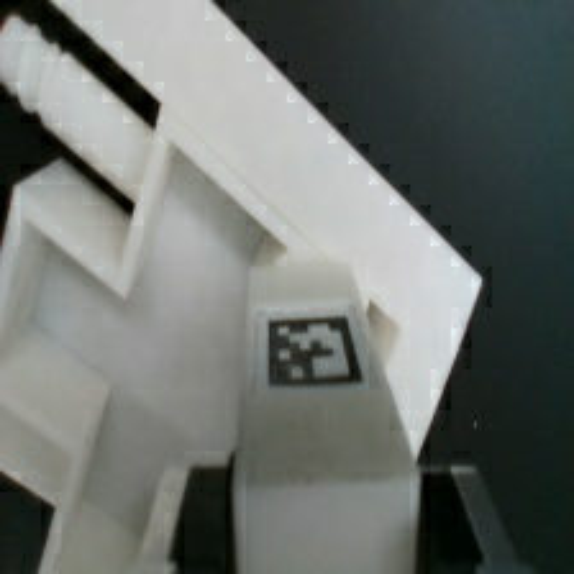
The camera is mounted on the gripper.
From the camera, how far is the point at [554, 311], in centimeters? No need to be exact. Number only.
17
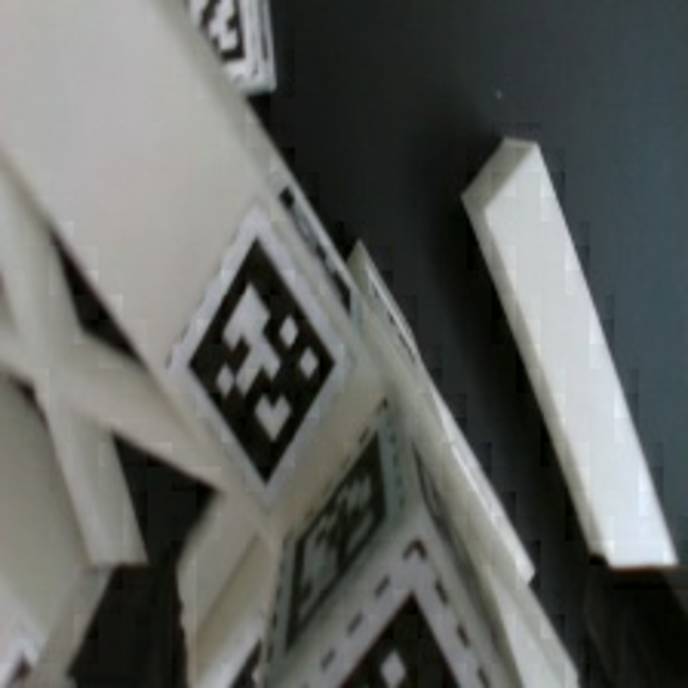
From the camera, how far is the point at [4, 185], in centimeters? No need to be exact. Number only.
9
